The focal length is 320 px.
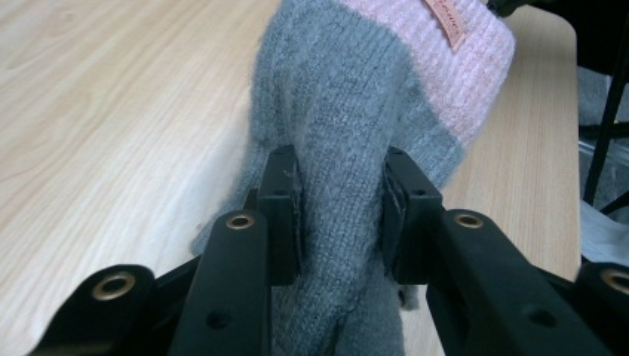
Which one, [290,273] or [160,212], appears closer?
[290,273]

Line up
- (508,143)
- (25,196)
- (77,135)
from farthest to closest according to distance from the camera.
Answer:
(508,143), (77,135), (25,196)

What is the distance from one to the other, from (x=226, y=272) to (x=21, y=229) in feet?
0.629

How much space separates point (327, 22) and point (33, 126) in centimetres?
21.6

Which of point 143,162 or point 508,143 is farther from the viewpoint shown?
point 508,143

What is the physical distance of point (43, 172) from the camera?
197 mm

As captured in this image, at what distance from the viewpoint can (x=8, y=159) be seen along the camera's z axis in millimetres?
198

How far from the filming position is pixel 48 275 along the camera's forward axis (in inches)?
6.75

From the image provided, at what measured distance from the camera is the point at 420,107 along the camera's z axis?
117mm

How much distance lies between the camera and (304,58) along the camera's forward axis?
0.106 meters

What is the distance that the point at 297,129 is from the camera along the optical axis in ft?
0.370

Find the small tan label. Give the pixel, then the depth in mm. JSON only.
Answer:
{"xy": [447, 17], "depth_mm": 120}

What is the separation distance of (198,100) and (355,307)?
0.646ft

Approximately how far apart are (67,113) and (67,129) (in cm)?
1.4

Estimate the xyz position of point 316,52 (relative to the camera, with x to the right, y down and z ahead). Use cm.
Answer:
(0.1, -4.1, 10.4)

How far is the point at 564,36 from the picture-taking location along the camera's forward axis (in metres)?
0.327

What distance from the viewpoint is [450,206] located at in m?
0.218

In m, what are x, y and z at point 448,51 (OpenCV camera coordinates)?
(0.050, -0.047, 0.119)
